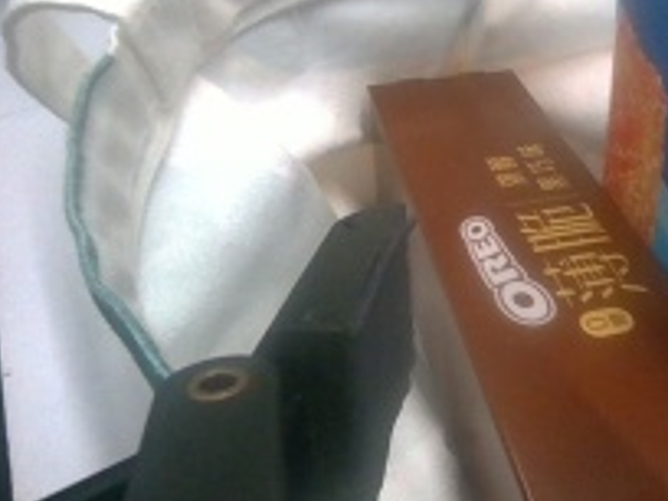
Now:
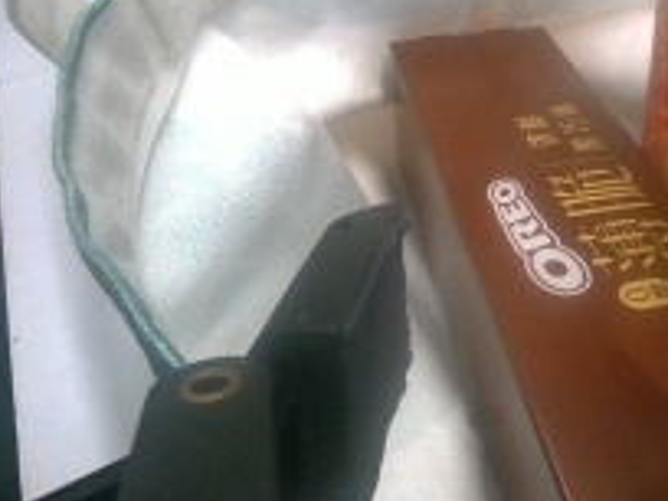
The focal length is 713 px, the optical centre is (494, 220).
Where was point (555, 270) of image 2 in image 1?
[522, 301]
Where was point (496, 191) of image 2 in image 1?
[468, 228]
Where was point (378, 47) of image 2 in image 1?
[357, 91]
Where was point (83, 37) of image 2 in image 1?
[89, 96]
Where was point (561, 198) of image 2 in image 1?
[528, 234]
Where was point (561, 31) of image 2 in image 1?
[528, 73]
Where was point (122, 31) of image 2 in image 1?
[123, 87]
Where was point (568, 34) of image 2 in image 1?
[534, 76]
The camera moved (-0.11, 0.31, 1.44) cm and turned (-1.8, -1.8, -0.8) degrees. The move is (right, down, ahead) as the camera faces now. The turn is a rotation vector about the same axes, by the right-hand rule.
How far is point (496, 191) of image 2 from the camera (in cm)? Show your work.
Same point in image 1: (468, 228)
Lens distortion: small
Without the rotation = (468, 228) rotated by (1.8, 1.8, 0.8) degrees = (490, 205)
Shift in y = 205 - 191 = 14 px
Pixels from centre = 205 - 220 = -15 px
Depth = (focal length · move down - pixels from centre · move ahead) / shift = (713 · 0.31 - (-15) · 1.44) / 14 = (221.03 - (-21.6)) / 14 = 242.63 / 14 = 17.3 cm
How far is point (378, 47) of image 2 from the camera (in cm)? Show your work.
Same point in image 1: (357, 91)
Lens distortion: small
Without the rotation = (357, 91) rotated by (1.8, 1.8, 0.8) degrees = (381, 67)
Shift in y = 67 - 47 = 20 px
Pixels from centre = 67 - 220 = -153 px
Depth = (focal length · move down - pixels from centre · move ahead) / shift = (713 · 0.31 - (-153) · 1.44) / 20 = (221.03 - (-220.32)) / 20 = 441.35 / 20 = 22.1 cm
